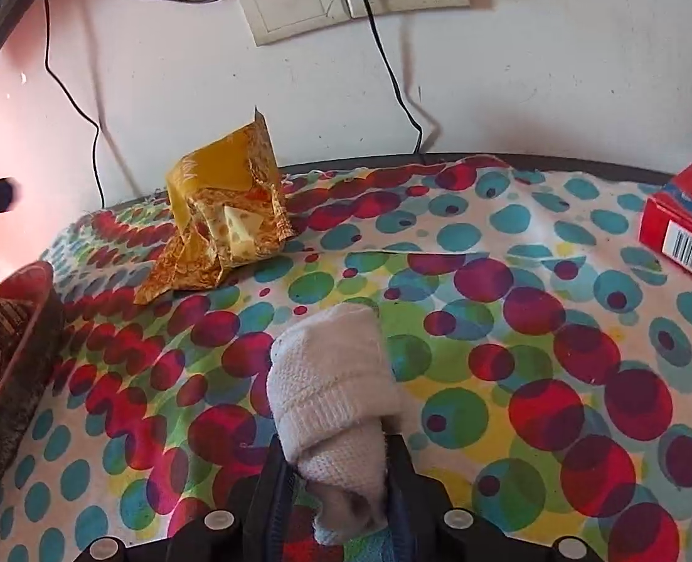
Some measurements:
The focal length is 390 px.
**Tell me the distance from the viewpoint to the spot at <186, 194>. No need to be exact.**
21 cm

**Is the separation between the rolled white sock at pixel <330, 387> and the camera under 5.3 cm? Yes or no?**
No

**Tell me the distance from the camera to the spot at <585, 258>. No need to be exact.**
17 cm

**Please report the distance between the lens and the spot at <101, 330>. No need to be exact.**
24 cm

**Please report the distance between the lens and the spot at <43, 162>. No need to be exact.**
46 cm

**Looking at this photo, what's the depth of the spot at <629, 322>? No need to be exact.**
13 cm

**How far does the spot at <356, 138> lie from the point of view of this shot? No need to be exact.**
32 cm

